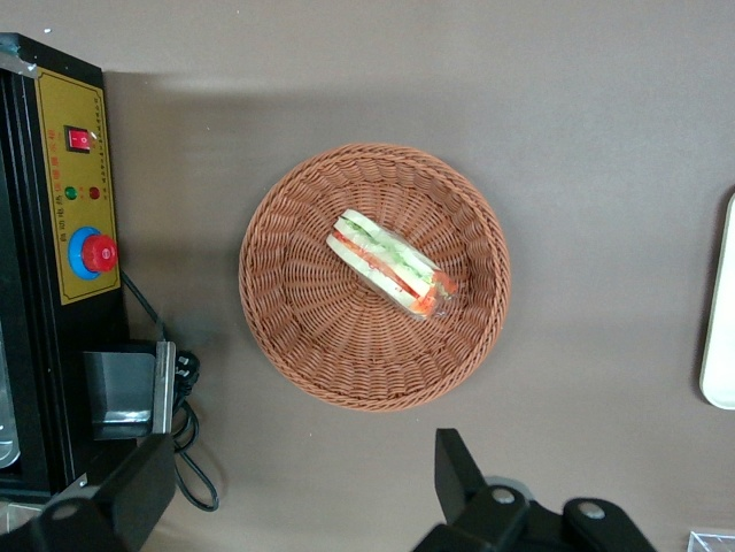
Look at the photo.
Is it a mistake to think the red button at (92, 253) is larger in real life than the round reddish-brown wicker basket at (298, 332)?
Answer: yes
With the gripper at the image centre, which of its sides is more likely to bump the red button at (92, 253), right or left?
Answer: left
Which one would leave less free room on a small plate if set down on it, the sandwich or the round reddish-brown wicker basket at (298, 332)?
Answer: the round reddish-brown wicker basket
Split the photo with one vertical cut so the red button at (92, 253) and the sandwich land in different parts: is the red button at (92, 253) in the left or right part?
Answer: left
